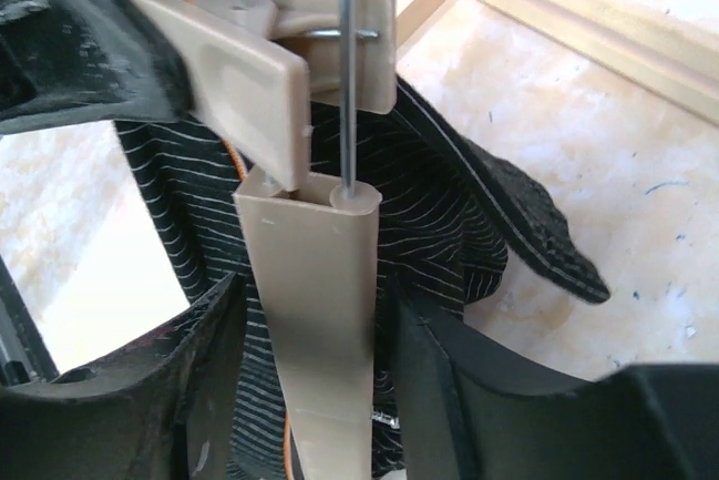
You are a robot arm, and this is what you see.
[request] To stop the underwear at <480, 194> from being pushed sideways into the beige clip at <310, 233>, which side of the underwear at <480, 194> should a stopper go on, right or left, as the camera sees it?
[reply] Left.
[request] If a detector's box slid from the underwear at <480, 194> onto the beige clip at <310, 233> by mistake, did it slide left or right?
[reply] Left.
